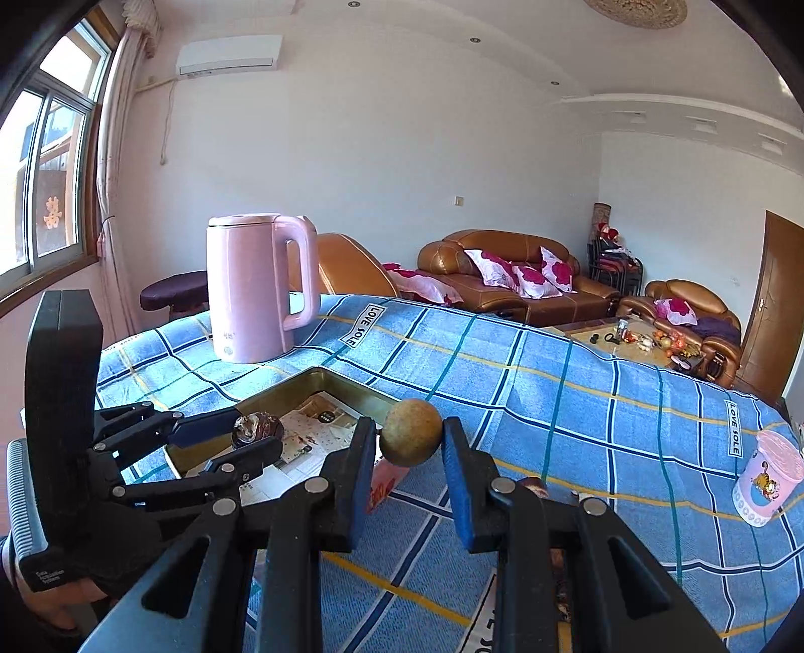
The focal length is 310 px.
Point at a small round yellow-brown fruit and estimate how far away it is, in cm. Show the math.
Position in the image: (411, 434)
Endpoints: (401, 466), (422, 400)
Apparent size = √((422 − 401)² + (466 − 400)²) = 69 px
Physical size ≈ 2.7 cm
Depth = focal length × physical size / apparent size = 310 × 2.7 / 69 = 12.1 cm
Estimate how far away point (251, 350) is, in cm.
41.4
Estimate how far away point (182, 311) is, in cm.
146.7
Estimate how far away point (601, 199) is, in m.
3.41
